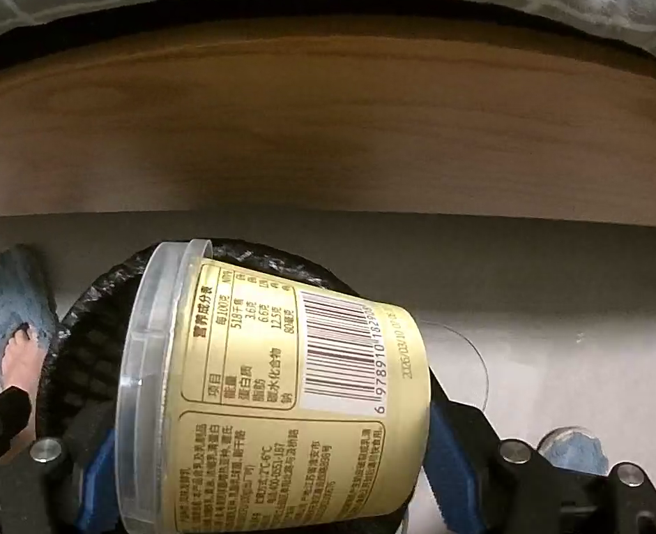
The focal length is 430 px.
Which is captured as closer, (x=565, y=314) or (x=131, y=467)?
(x=131, y=467)

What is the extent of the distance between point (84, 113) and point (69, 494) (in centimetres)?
17.0

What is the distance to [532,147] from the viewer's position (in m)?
0.191

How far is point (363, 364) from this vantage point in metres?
0.100

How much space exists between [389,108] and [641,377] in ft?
1.903

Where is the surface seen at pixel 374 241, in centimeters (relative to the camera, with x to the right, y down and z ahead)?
(5.8, -3.1, 53.5)

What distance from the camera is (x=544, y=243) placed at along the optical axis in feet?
1.719

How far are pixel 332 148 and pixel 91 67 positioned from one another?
11.8cm

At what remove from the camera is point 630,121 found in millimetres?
155

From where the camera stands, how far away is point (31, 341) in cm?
50.0

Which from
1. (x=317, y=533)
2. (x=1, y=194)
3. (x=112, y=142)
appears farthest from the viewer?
(x=317, y=533)

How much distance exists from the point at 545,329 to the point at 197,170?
46.8 centimetres

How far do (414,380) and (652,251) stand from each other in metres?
0.634

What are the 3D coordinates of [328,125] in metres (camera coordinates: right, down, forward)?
(0.001, -0.063, 0.186)

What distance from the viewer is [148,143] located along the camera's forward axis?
199mm

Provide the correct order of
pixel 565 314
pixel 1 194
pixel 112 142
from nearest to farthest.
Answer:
pixel 112 142 → pixel 1 194 → pixel 565 314

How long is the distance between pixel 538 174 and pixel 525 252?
13.29 inches

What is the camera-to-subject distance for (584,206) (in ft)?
0.830

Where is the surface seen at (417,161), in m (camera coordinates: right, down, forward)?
(0.047, -0.054, 0.214)

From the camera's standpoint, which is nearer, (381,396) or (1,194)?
(381,396)

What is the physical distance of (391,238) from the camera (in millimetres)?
534

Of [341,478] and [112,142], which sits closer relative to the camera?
[341,478]

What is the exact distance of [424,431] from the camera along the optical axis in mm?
100
